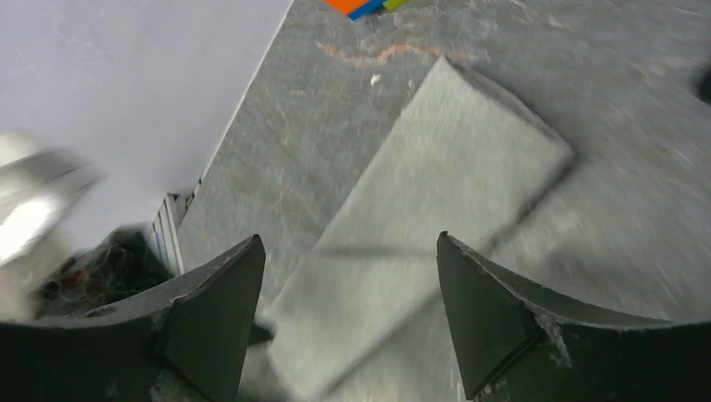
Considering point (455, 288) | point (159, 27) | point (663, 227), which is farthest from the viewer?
point (159, 27)

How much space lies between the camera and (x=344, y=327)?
0.283 metres

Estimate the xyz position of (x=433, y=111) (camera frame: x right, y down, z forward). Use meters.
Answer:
(0.054, -0.062, 0.248)

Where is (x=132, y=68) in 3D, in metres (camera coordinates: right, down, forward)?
(-0.276, -0.167, 0.448)

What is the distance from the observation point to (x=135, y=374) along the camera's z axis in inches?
2.46

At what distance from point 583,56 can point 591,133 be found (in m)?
0.042

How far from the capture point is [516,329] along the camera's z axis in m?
0.078

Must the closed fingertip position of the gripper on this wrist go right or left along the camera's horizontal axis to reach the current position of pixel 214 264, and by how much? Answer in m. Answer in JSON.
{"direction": "left", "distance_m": 0.040}

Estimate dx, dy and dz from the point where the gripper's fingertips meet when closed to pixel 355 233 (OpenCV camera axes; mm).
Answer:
(3, 8, 138)

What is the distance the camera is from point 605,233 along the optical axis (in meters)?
0.170

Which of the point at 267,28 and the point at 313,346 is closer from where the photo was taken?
the point at 313,346

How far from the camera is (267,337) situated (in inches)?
10.31

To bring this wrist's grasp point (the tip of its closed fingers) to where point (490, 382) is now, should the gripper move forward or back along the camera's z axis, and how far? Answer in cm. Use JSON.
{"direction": "back", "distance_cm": 5.6}

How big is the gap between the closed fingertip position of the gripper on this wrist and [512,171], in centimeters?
11.3

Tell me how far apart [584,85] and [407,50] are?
0.424ft

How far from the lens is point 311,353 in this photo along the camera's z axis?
0.306 m

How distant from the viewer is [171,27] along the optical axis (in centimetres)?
43.4

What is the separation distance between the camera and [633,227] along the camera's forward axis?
16.3 cm

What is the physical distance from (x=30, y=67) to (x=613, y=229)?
1.845ft

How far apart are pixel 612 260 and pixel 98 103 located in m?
0.558

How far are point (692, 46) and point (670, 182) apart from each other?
6.0cm

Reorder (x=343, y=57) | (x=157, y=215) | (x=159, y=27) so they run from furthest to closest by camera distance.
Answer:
(x=157, y=215)
(x=159, y=27)
(x=343, y=57)

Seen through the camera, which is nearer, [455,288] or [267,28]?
[455,288]

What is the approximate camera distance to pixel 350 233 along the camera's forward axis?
11.46 inches

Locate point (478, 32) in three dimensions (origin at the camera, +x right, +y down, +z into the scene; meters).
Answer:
(0.080, -0.110, 0.233)

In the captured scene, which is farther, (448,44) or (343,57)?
(343,57)

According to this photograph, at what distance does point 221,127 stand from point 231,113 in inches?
1.12
